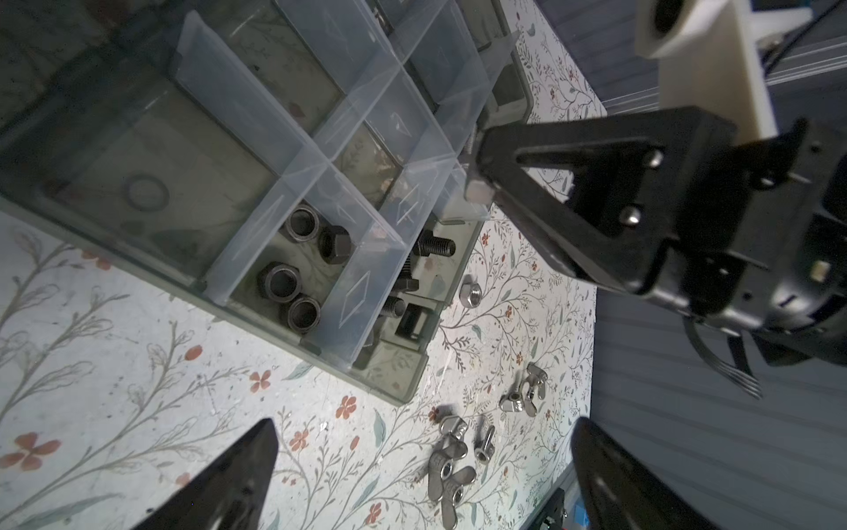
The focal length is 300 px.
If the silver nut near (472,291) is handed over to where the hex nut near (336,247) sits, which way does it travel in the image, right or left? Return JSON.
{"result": "left"}
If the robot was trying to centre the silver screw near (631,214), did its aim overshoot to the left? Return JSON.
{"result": "yes"}
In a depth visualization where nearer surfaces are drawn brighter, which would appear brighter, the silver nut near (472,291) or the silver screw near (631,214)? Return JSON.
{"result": "the silver screw"}
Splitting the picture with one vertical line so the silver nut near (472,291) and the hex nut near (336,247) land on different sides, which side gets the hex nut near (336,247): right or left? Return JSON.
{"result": "left"}
